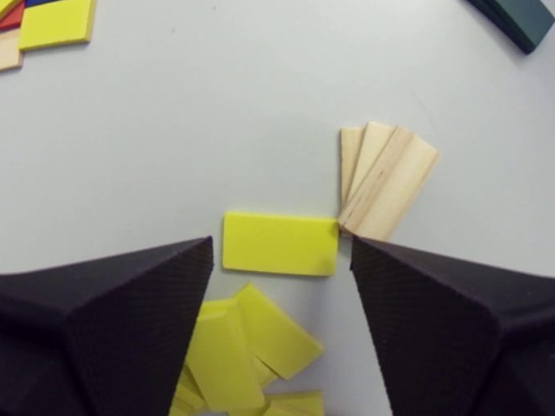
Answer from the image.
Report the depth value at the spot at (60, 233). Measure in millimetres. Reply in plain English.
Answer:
The z-distance from the camera to the spot at (60, 233) is 147 millimetres.
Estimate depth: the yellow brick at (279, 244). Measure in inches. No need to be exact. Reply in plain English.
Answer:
From the lens, the yellow brick at (279, 244) is about 5 inches away.
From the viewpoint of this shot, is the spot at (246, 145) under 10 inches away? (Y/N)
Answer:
Y
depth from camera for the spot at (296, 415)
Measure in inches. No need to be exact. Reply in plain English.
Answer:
In camera coordinates, the spot at (296, 415) has a depth of 6 inches.
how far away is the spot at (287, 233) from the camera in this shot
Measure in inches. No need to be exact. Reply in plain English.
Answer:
The spot at (287, 233) has a depth from the camera of 5 inches.
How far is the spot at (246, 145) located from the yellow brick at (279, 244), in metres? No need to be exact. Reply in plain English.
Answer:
The vector from the spot at (246, 145) to the yellow brick at (279, 244) has a length of 0.04 metres.
